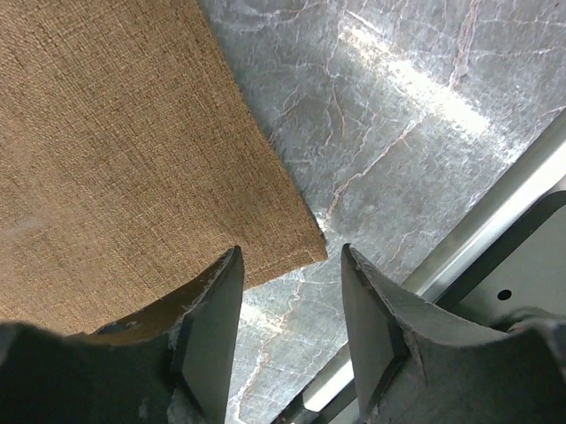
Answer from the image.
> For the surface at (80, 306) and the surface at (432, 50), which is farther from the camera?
the surface at (80, 306)
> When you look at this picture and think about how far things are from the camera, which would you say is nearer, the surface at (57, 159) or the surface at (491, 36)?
the surface at (491, 36)
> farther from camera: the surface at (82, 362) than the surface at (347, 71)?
no
